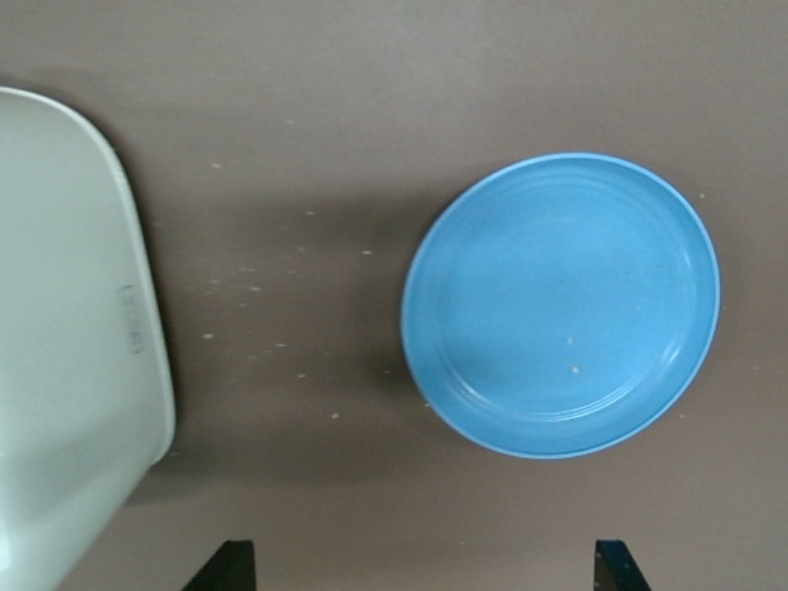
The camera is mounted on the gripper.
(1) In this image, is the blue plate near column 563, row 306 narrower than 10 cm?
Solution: No.
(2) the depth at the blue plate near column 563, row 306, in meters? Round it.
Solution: About 0.37 m.
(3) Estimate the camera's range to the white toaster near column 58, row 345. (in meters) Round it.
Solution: About 0.25 m.
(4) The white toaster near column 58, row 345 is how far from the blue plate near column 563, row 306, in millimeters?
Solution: About 273 mm.
